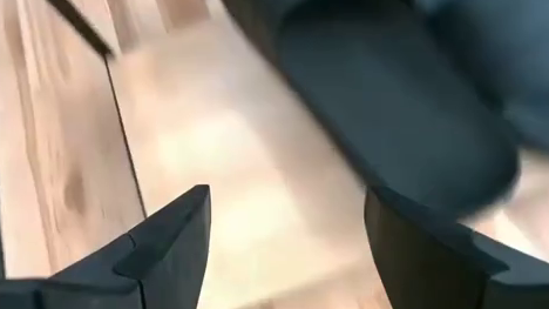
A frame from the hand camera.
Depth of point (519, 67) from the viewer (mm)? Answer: 203 mm
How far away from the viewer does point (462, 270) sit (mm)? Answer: 66 mm
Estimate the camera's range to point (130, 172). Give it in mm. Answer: 296 mm
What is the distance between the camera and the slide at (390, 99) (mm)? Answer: 222 mm
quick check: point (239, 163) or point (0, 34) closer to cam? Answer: point (239, 163)
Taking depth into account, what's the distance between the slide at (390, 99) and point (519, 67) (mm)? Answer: 67 mm
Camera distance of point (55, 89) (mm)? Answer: 324 mm
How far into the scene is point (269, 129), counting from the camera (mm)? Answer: 251 mm
